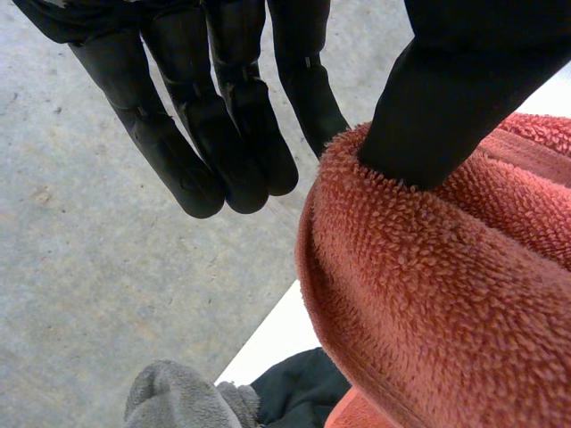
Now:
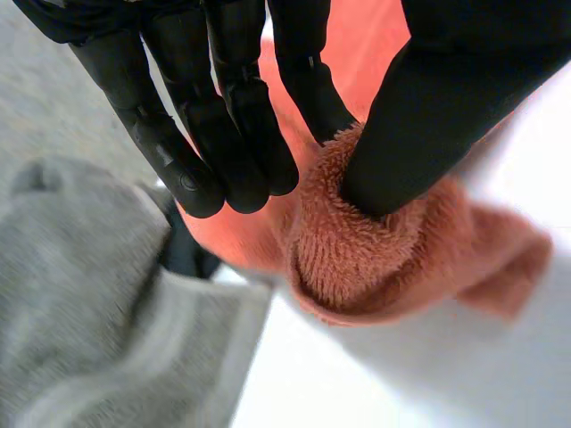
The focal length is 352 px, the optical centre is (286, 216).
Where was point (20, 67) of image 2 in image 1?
[149, 254]
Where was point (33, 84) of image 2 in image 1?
[154, 267]
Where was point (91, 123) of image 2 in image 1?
[191, 299]
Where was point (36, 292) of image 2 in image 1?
out of view
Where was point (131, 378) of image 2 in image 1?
out of view
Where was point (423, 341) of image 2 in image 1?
out of view
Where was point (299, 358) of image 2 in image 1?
out of view
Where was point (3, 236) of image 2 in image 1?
out of view
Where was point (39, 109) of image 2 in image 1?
[154, 286]
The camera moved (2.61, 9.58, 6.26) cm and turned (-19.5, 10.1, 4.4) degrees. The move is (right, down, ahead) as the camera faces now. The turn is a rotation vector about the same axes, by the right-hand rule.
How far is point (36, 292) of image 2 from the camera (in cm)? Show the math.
Same point in image 1: out of view, so can't triangulate
Depth ≈ 23.0 cm
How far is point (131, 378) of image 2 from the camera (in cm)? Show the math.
Same point in image 1: out of view, so can't triangulate
Depth ≈ 20.8 cm
